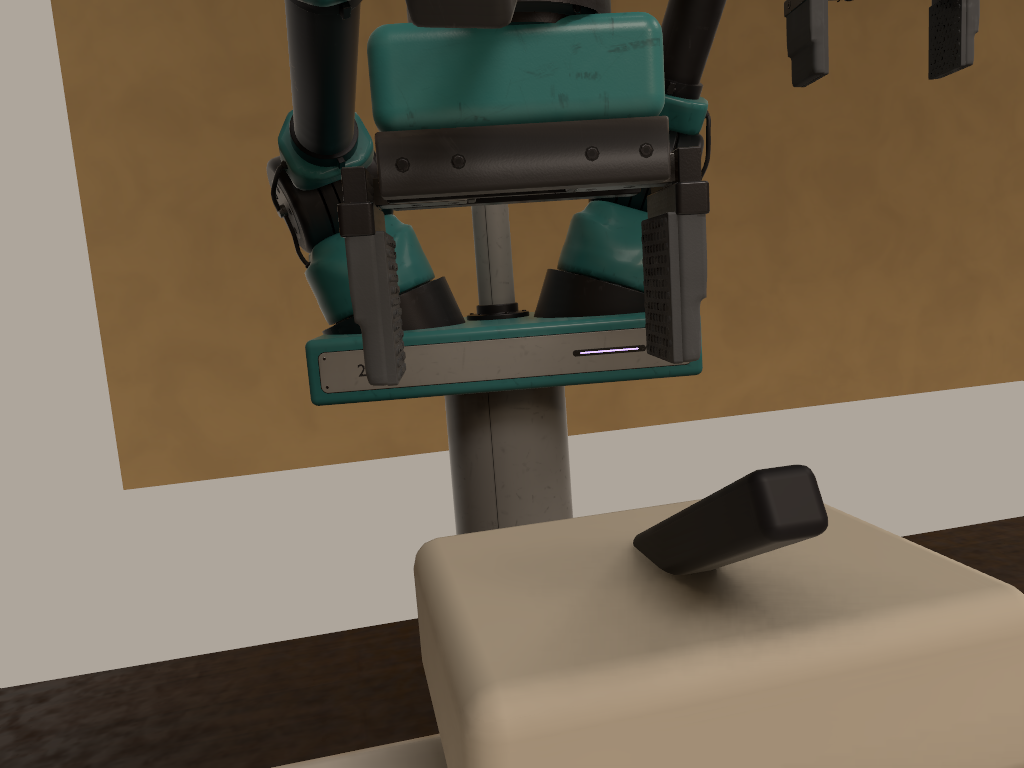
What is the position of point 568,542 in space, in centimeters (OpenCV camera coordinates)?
(1.6, 4.5, 21.4)

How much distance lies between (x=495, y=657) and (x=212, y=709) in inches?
69.05

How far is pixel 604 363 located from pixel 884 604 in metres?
0.76

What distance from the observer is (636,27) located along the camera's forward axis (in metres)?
0.24

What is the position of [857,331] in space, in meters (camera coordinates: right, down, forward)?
(2.033, -0.309, 4.459)

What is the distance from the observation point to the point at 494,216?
1040 mm

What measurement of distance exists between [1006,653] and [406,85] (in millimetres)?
218

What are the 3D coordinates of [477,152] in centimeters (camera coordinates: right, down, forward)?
(-1.1, -7.4, 24.2)

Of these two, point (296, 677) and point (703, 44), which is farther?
point (296, 677)

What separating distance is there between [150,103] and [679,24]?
3.27 metres

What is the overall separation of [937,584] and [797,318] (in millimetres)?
4485

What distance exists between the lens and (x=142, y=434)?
3.63 meters

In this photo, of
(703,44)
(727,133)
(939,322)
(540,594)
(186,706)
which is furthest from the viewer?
(939,322)

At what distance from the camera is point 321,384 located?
898 mm

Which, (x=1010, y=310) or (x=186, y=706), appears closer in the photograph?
(x=186, y=706)

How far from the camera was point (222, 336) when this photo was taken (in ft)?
12.02

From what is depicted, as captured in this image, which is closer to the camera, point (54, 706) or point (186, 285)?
point (54, 706)

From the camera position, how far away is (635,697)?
0.14m

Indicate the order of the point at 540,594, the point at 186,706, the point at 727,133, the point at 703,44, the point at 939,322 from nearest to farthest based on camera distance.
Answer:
the point at 540,594 → the point at 703,44 → the point at 186,706 → the point at 727,133 → the point at 939,322

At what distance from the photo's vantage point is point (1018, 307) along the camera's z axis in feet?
15.42

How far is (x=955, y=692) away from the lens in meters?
0.16

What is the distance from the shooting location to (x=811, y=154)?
4.25m

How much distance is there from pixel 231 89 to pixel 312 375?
3162 mm
